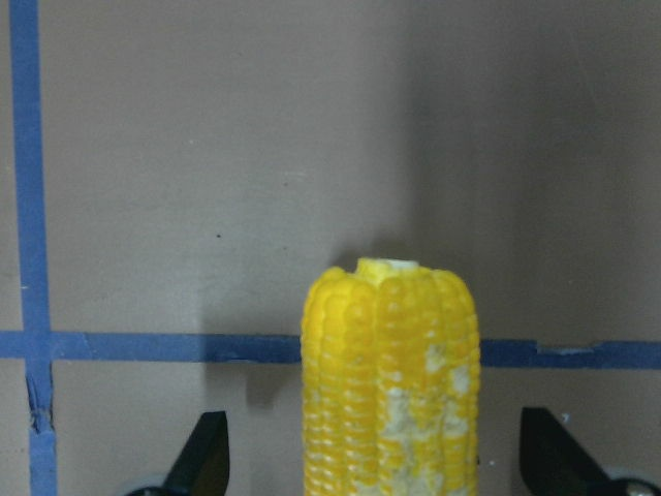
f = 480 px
The picture puts the point at (594, 399) at a depth of 16.7 cm.
A string stretched from the point at (4, 150) to the point at (435, 33) would measure 15.3 cm.
The scene depth at the point at (4, 150) is 16.6 cm.
From where the picture was taken, the point at (354, 258) is about 16.6 cm away.
